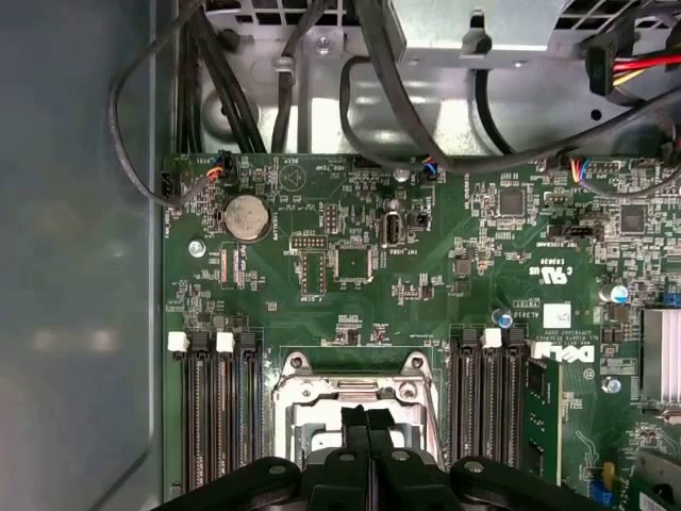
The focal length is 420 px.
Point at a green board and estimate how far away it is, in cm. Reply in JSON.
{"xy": [372, 270], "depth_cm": 19.6}
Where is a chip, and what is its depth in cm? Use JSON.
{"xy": [632, 213], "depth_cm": 19.6}
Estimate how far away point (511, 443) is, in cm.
19.4
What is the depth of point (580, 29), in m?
0.201
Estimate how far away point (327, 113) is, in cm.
20.9
